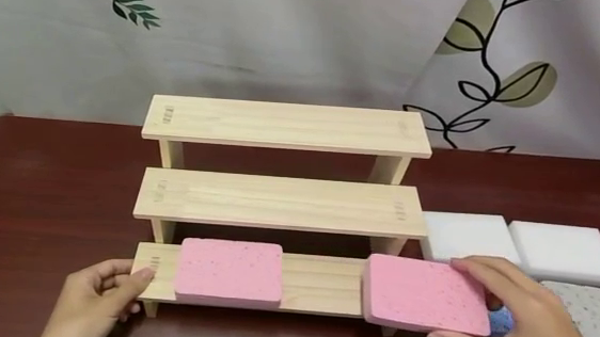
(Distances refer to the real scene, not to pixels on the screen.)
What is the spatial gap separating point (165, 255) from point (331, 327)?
19.8 cm

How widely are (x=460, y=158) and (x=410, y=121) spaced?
0.769 ft

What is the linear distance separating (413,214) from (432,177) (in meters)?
0.189

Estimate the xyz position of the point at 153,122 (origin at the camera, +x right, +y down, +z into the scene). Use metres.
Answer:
(-0.153, -0.053, 0.500)

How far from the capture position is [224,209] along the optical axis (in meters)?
0.511

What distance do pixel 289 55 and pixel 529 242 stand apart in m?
0.373

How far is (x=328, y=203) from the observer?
20.79 inches

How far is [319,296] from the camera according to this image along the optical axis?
517 mm

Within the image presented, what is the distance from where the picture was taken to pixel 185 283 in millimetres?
492

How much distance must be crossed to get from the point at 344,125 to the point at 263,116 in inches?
3.52

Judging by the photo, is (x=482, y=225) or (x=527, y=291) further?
(x=482, y=225)

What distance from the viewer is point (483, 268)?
48.1 centimetres

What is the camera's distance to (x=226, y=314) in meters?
0.551

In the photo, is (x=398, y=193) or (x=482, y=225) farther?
(x=482, y=225)

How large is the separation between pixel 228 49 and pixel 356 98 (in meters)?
0.189

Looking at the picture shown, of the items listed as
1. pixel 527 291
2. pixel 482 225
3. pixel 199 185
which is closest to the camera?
pixel 527 291

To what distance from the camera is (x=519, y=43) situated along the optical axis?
592mm

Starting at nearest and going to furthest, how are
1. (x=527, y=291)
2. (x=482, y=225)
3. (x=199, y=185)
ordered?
1. (x=527, y=291)
2. (x=199, y=185)
3. (x=482, y=225)

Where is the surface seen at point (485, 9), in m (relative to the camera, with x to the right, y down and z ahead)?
(0.207, -0.198, 0.560)

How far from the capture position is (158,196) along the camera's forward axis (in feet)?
1.672

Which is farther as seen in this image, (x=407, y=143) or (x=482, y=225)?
(x=482, y=225)

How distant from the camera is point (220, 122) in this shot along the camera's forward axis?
1.711 feet

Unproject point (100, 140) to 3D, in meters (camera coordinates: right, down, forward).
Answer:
(-0.300, -0.045, 0.710)
